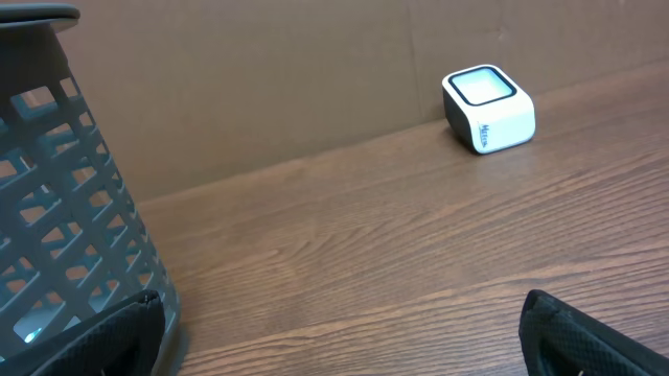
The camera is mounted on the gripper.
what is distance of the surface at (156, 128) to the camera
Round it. 0.62 meters
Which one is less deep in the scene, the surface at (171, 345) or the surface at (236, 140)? The surface at (171, 345)
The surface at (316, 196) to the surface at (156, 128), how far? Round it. 0.34 meters
